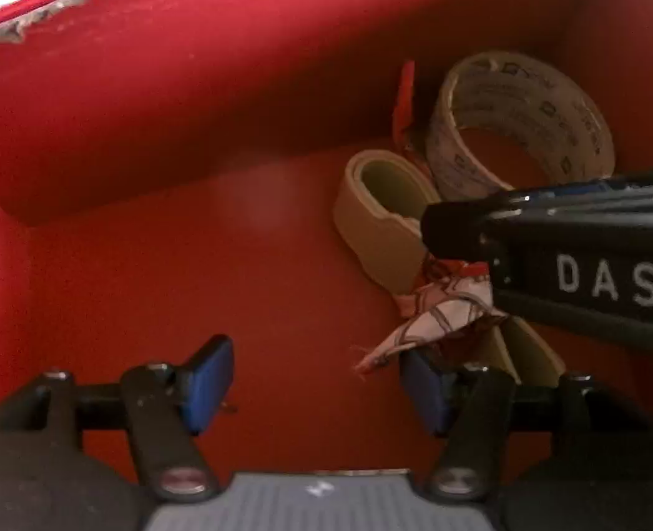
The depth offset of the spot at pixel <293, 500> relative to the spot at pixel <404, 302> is -0.129 meters.
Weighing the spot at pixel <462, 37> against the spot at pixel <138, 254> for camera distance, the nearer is the spot at pixel <462, 37>.
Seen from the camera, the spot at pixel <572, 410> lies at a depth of 0.078 meters.
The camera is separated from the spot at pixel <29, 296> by 0.196 meters.
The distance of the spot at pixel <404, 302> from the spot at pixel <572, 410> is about 0.111 meters.
